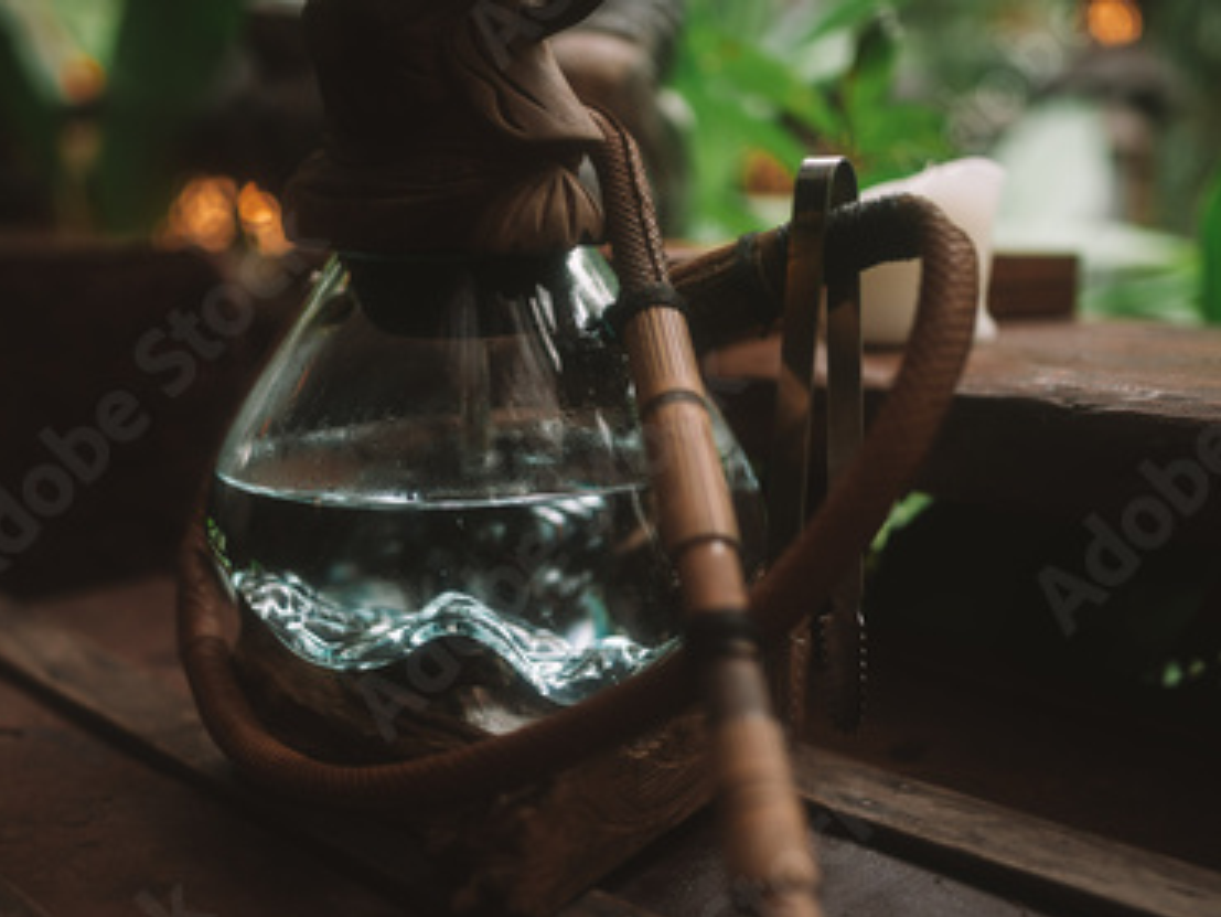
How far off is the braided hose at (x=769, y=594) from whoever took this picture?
19.6 inches
